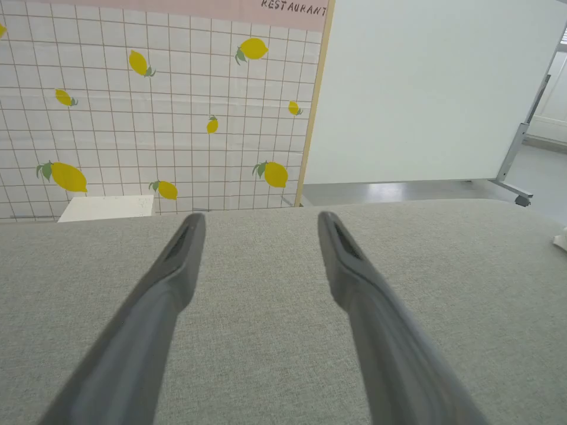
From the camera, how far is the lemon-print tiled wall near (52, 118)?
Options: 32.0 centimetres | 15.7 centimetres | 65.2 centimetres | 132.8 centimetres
65.2 centimetres
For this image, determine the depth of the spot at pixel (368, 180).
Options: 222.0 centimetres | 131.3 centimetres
131.3 centimetres
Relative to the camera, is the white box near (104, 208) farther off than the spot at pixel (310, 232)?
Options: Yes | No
Yes
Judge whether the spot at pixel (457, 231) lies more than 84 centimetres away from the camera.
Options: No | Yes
No
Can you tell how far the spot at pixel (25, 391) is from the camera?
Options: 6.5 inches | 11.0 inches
6.5 inches
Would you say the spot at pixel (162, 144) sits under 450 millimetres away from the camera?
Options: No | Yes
No
